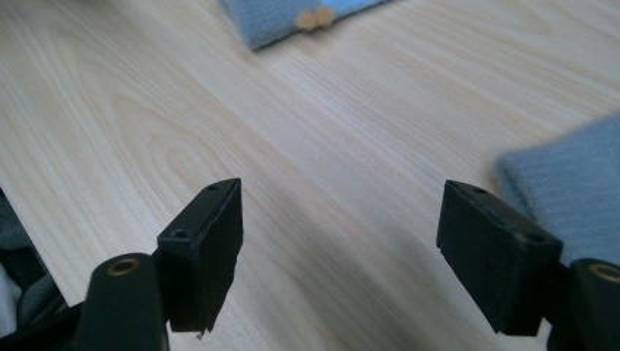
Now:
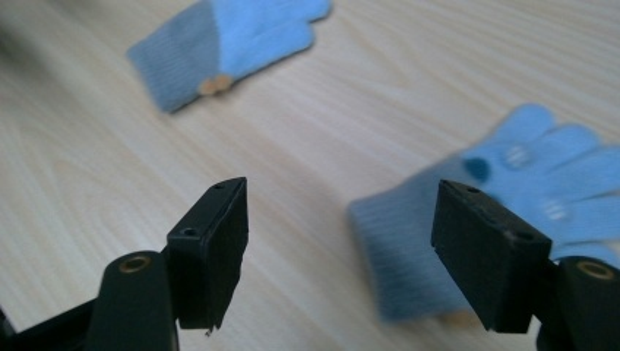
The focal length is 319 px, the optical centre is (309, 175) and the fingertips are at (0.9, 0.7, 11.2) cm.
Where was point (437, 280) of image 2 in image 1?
out of view
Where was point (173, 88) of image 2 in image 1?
[265, 18]
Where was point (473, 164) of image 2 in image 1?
out of view
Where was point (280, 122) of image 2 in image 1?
[391, 65]
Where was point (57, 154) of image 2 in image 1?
[118, 89]
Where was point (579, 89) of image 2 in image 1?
out of view
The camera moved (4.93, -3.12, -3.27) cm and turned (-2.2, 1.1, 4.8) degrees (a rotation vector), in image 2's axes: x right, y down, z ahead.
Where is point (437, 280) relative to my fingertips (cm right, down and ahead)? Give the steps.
In image 1: out of view, so can't triangulate
Depth by eye ≈ 13.2 cm
Right of the camera = (x - centre x) × depth / focal length = (437 - 309) × 13.2 / 319 = 5.3 cm
Down from the camera = (y - centre y) × depth / focal length = (280 - 175) × 13.2 / 319 = 4.3 cm
From the fingertips = (right, down, depth) - fingertips = (5.3, 4.3, 13.2) - (0.9, 0.7, 11.2) = (4.4, 3.6, 2.0) cm
Between the fingers? no
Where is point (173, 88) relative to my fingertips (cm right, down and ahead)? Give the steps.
In image 1: (265, 18)
Lens distortion: small
Corrected for the turn = (265, 18) rotated by (2.2, -1.1, -4.8) degrees = (244, 7)
Shift in y = 7 - 88 = -81 px
Pixels from centre = 7 - 175 = -168 px
Depth = (focal length × move down - pixels from centre × move ahead) / shift = (319 × (-3.12) - (-168) × (-3.27)) / (-81) = (-995.28 - 549.36) / (-81) = -1544.64 / (-81) = 19.1 cm
Right of the camera = (x - centre x) × depth / focal length = (173 - 309) × 19.1 / 319 = -8.1 cm
Down from the camera = (y - centre y) × depth / focal length = (88 - 175) × 19.1 / 319 = -5.2 cm
From the fingertips = (right, down, depth) - fingertips = (-8.1, -5.2, 19.1) - (0.9, 0.7, 11.2) = (-9.0, -5.9, 7.9) cm
Between the fingers? no
